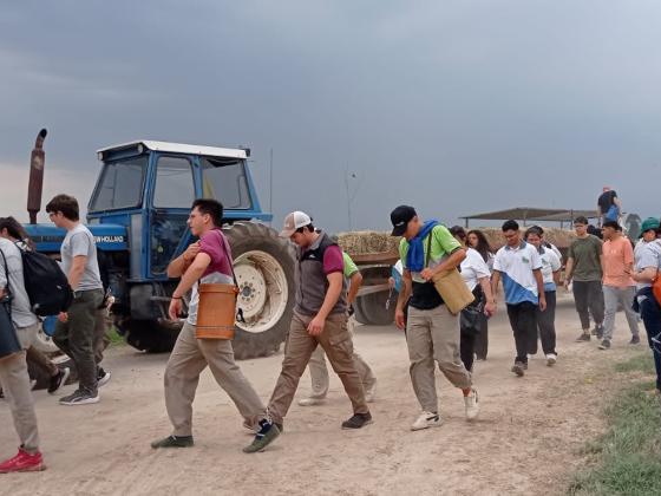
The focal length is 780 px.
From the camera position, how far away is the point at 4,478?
4870mm

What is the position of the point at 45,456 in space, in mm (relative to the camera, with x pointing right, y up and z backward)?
(-1902, -1394, -5367)

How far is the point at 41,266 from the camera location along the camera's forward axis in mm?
5221

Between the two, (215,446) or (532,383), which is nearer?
(215,446)

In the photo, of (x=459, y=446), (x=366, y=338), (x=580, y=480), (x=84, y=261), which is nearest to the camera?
(x=580, y=480)

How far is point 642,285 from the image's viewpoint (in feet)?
22.1

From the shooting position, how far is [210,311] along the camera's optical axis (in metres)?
5.22

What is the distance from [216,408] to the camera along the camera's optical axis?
6.71 m

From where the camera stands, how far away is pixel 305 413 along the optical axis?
6.48 m

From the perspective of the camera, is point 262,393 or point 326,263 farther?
point 262,393

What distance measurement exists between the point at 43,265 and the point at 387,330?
7.39 meters

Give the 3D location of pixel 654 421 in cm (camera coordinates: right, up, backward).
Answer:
(229, -122, -543)

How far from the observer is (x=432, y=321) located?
583 centimetres

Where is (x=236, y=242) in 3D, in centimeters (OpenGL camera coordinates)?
(-106, 6, -900)

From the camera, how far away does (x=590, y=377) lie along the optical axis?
766 cm

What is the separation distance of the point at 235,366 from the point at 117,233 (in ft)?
13.9

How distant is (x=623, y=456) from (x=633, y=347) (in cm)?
528

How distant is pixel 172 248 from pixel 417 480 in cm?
526

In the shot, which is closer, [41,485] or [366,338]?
[41,485]

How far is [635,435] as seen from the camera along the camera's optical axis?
5.00 meters

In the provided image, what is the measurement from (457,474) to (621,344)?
5.96 m

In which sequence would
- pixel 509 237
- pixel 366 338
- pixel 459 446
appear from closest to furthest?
pixel 459 446 < pixel 509 237 < pixel 366 338

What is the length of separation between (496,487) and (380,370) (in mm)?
3915
